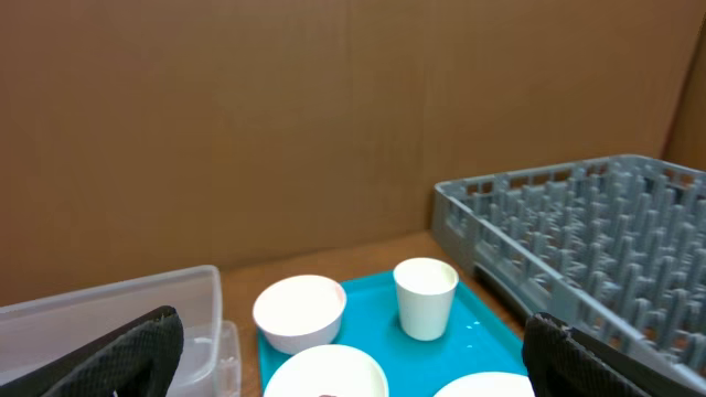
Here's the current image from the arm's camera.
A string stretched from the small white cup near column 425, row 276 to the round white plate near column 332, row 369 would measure 165 mm.
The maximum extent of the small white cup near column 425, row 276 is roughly 102 mm.
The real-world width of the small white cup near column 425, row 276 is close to 64 mm.
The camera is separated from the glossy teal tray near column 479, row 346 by 442 mm.
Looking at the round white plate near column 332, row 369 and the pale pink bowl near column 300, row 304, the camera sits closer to the round white plate.
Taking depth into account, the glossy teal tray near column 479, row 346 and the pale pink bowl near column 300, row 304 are 244 mm apart.
